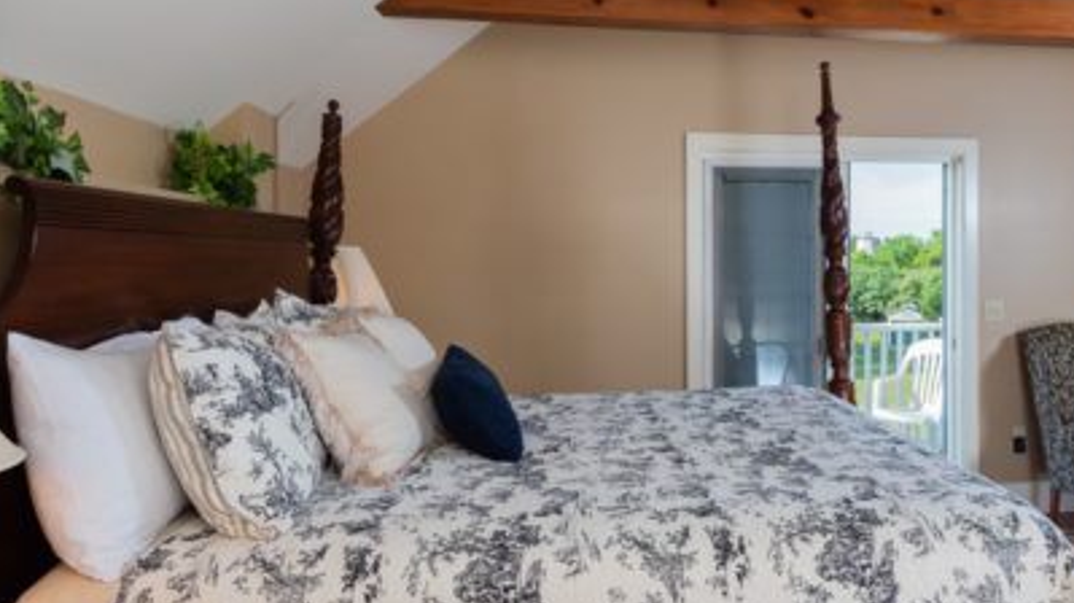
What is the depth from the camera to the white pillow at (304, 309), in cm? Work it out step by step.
Opposite edges: (273, 297), (339, 316)
True size across the line of sight ≈ 20.3 cm
Apparent size = √((339 - 273)² + (316 - 297)²) = 69 px
Focal length ≈ 810 px
Distance from the camera = focal length × true size / apparent size = 810 × 20.3 / 69 = 238.3 cm
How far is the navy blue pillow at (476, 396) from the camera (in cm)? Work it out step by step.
Opposite edges: (453, 344), (507, 462)
True size across the line of sight ≈ 33.7 cm
Apparent size = √((507 - 453)² + (462 - 344)²) = 130 px
Distance from the camera = focal length × true size / apparent size = 810 × 33.7 / 130 = 210.0 cm
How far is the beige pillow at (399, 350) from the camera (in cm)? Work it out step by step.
Opposite edges: (360, 312), (428, 389)
True size across the line of sight ≈ 30.3 cm
Apparent size = √((428 - 360)² + (389 - 312)²) = 103 px
Distance from the camera = focal length × true size / apparent size = 810 × 30.3 / 103 = 238.3 cm
